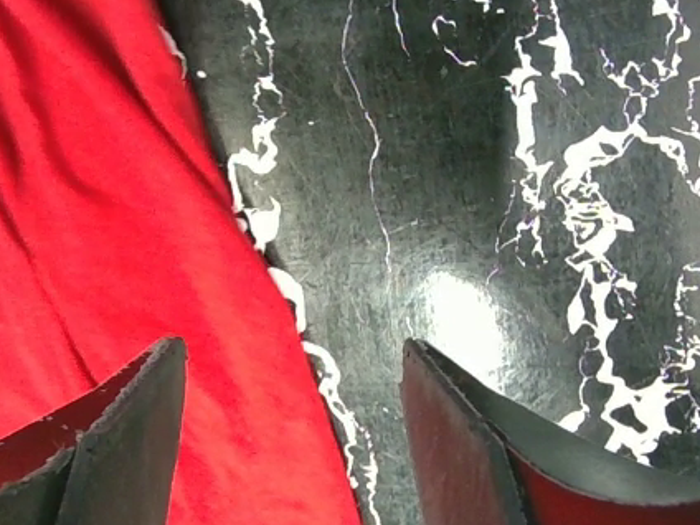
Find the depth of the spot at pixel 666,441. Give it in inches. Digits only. 11.6
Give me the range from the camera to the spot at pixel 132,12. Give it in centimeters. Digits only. 24.3
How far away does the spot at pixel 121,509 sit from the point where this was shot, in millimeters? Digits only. 95
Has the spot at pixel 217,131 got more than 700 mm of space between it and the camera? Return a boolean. false
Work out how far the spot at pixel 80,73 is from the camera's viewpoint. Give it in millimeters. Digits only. 254
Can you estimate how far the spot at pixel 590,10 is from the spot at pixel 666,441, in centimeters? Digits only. 18.5
